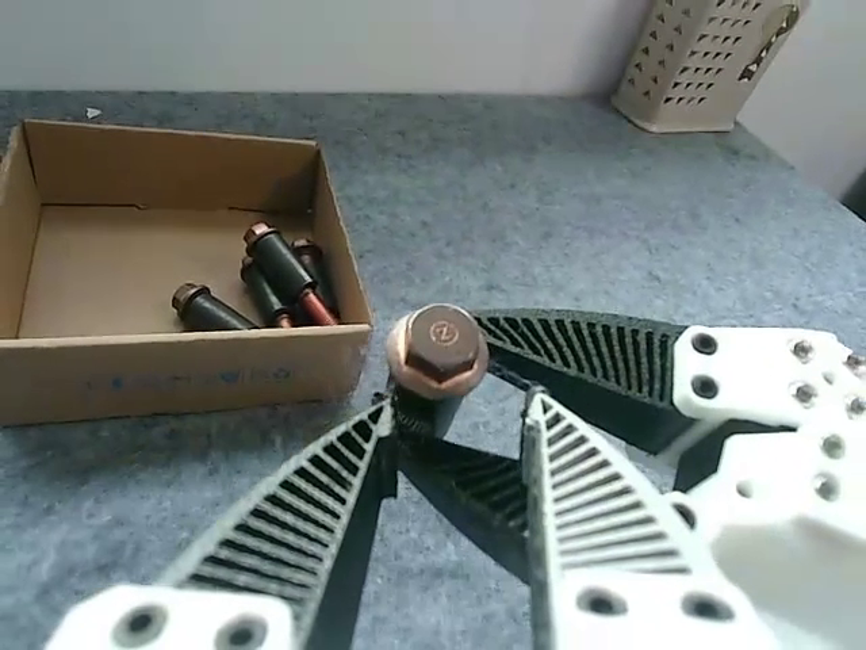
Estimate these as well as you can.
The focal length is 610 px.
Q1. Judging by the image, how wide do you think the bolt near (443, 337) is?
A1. 0.6 inches, roughly.

